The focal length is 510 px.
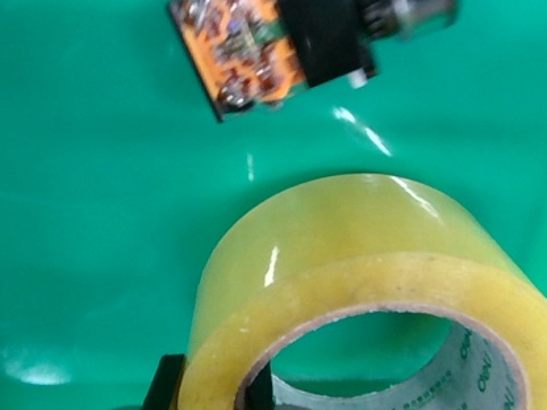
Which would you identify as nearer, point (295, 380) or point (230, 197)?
point (230, 197)

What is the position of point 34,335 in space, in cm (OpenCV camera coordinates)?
(-9.1, 5.0, 19.0)

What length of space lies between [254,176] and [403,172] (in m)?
0.050

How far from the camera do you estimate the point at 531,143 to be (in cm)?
17.3

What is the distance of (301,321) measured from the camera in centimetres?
12.5

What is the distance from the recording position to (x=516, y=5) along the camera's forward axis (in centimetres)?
15.1

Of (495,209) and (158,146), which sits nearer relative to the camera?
(158,146)

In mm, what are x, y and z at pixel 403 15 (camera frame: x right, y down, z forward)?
(30, -44, 119)

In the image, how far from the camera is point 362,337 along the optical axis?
0.671ft

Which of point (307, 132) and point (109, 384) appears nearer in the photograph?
point (307, 132)

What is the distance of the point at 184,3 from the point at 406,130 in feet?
0.275

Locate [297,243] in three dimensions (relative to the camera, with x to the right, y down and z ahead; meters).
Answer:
(0.006, 0.010, 0.133)

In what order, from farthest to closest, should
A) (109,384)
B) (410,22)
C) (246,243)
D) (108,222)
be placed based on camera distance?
(109,384), (108,222), (246,243), (410,22)

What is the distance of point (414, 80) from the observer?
158 mm

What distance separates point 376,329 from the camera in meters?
0.203

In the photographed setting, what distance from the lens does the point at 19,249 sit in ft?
0.564

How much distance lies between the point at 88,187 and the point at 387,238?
0.318 ft

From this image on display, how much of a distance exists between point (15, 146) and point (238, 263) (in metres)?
0.080

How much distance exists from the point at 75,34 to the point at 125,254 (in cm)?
7.5

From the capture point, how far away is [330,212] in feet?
0.463

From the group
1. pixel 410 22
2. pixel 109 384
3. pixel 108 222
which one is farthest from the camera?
pixel 109 384

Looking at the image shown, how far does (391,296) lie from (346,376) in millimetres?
102

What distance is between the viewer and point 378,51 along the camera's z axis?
0.153 m
